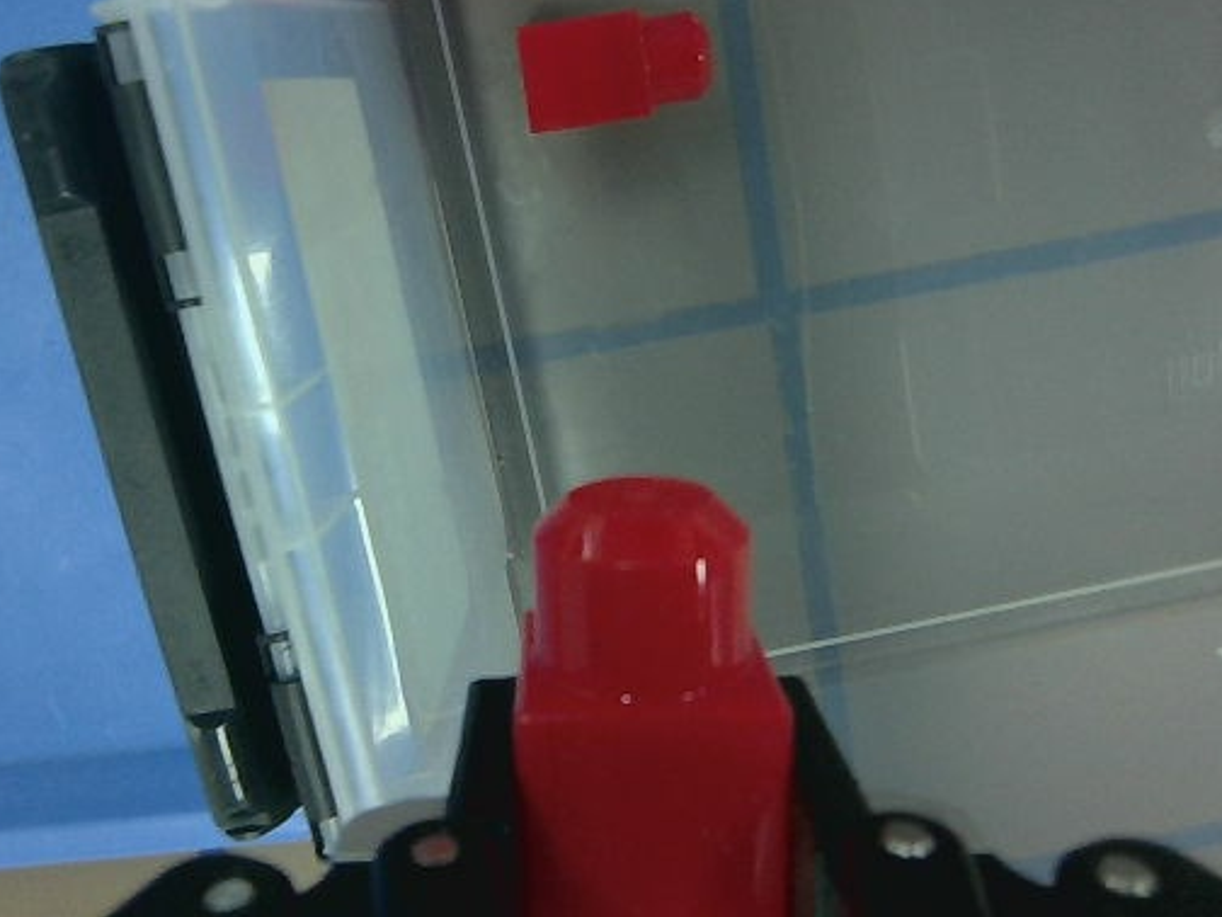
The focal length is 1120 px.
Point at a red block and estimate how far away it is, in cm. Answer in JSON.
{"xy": [604, 69], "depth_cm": 32.9}
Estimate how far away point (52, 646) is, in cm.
40.4
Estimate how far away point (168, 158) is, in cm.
20.3
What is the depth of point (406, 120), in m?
0.35
